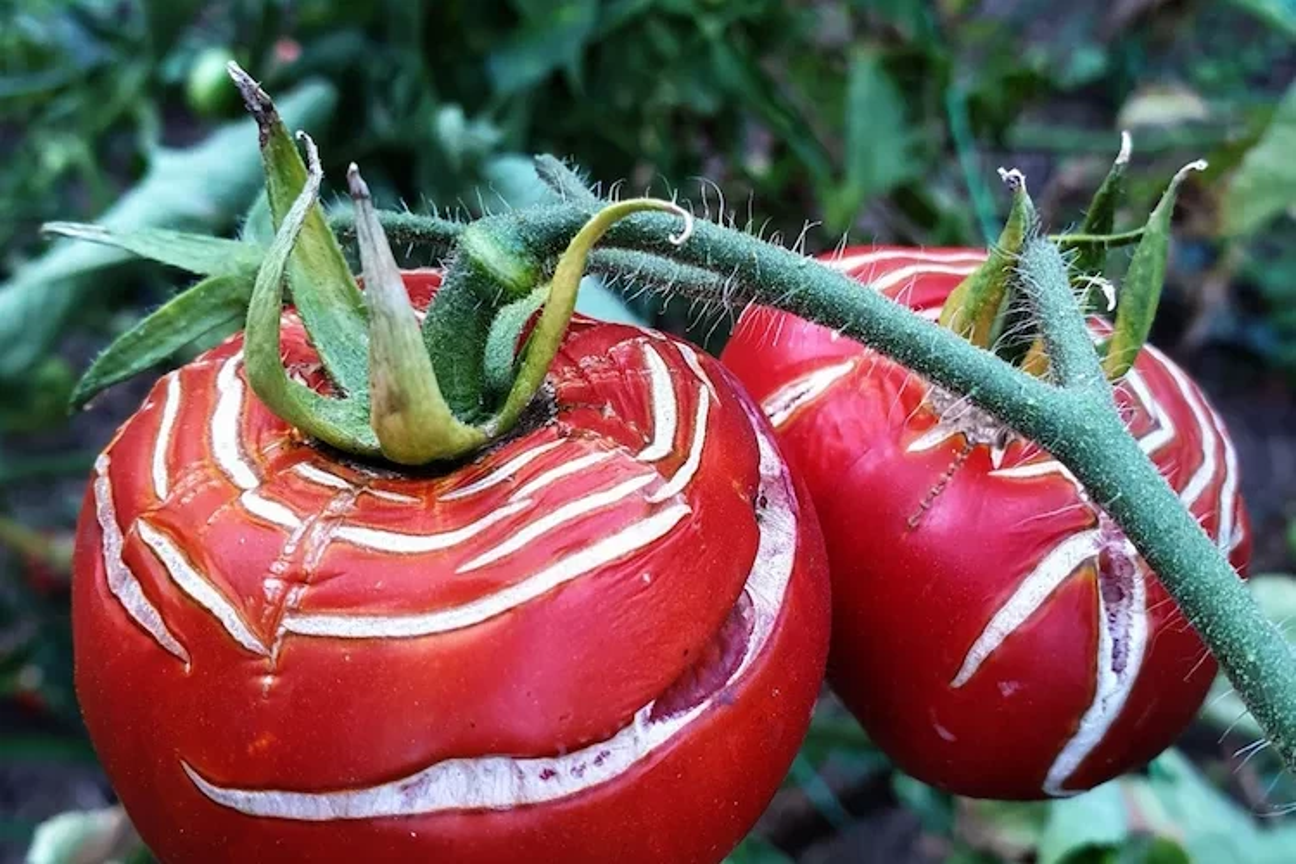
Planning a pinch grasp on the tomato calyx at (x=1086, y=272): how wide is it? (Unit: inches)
Approximately 1.3 in.
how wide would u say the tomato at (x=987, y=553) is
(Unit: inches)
Approximately 2.5 in.
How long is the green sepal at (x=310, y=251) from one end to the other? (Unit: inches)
Approximately 1.4 in.
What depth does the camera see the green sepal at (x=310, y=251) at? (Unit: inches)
Approximately 7.9 in.
